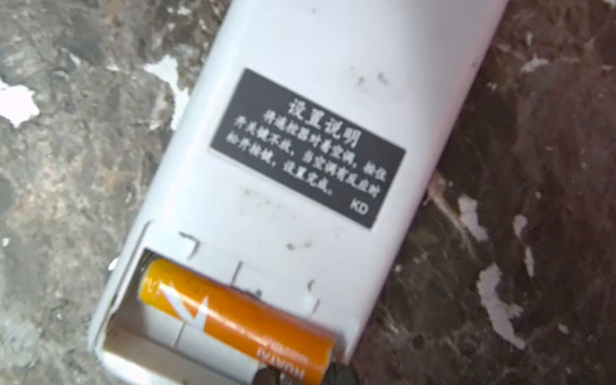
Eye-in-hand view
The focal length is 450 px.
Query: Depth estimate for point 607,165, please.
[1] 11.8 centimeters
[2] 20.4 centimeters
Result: [1] 11.8 centimeters
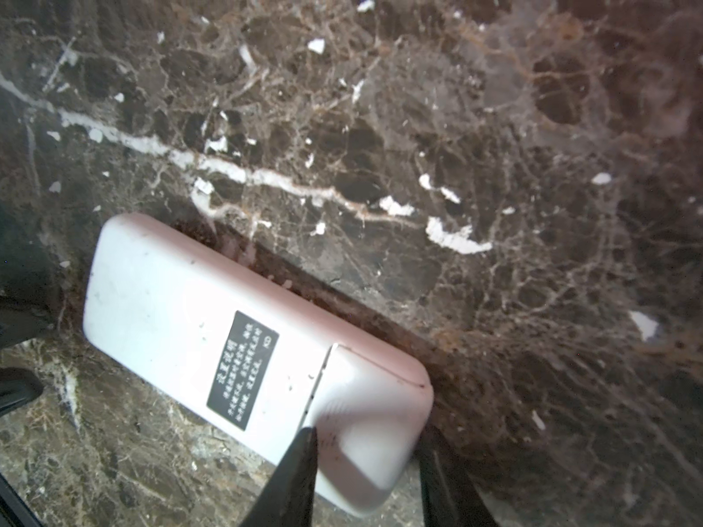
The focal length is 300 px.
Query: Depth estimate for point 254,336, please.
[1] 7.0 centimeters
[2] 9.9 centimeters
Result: [2] 9.9 centimeters
